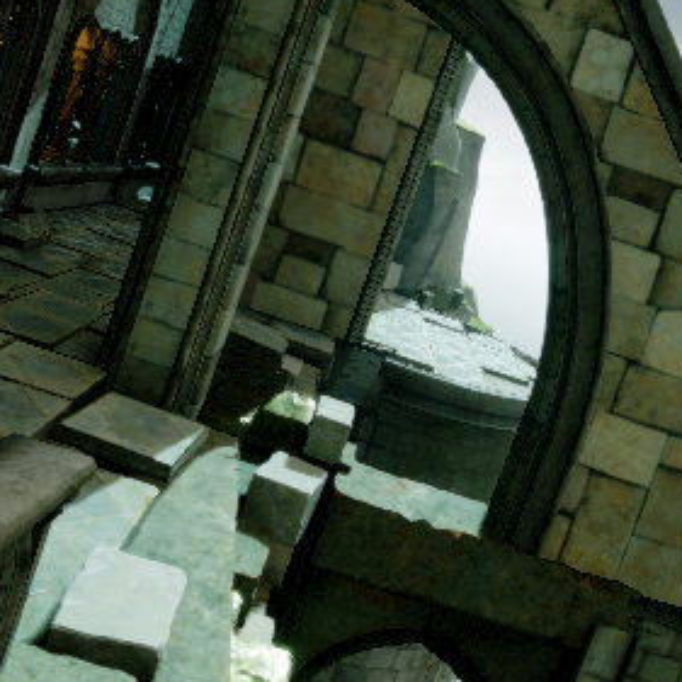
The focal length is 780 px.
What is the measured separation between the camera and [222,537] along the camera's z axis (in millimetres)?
5892

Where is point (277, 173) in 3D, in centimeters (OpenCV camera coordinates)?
(-54, -154, 698)

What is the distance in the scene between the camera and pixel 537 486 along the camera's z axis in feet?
23.8

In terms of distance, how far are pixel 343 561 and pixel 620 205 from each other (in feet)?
13.4

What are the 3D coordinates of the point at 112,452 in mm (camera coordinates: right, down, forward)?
(-1629, 777, 6069)

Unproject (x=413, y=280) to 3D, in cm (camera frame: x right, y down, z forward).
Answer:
(175, -145, 1773)

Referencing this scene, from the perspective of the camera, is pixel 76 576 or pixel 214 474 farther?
pixel 214 474

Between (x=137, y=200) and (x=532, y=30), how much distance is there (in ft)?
39.3

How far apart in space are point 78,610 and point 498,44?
17.1 ft

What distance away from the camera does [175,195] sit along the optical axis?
6.70m

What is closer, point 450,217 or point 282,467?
point 282,467

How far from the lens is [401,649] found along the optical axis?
12952 millimetres

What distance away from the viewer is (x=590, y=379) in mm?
6998

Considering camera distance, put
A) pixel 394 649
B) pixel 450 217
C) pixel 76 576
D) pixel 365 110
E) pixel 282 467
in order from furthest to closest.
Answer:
pixel 450 217 > pixel 394 649 > pixel 365 110 > pixel 282 467 > pixel 76 576

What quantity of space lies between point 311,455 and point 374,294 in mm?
4088

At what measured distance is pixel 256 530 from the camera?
674cm

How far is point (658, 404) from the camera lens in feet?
22.9

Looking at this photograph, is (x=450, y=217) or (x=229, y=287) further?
(x=450, y=217)

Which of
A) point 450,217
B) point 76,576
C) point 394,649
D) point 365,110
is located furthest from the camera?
point 450,217

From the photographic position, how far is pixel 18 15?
10218 millimetres

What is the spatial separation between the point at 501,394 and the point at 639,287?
209 inches

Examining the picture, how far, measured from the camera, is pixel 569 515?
727cm

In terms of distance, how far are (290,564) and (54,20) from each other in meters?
7.99
